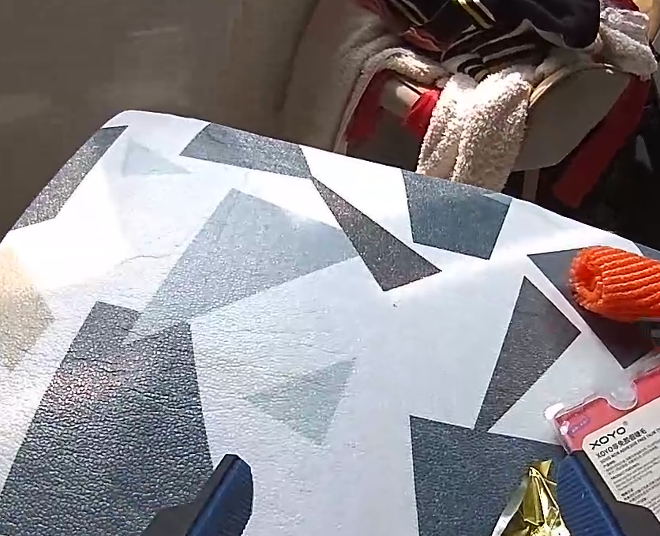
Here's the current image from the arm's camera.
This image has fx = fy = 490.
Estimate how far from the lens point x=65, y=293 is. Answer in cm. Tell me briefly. 24.7 cm from the camera.
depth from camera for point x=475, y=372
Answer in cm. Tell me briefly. Close to 26.6 cm.
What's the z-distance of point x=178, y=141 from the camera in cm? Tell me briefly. About 38.5 cm from the camera.
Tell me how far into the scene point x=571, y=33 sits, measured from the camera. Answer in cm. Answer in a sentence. It's roughly 61.7 cm from the lens.
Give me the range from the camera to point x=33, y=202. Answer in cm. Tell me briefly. Estimated at 29.4 cm.
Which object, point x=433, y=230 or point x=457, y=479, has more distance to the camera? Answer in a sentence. I'd go with point x=433, y=230.
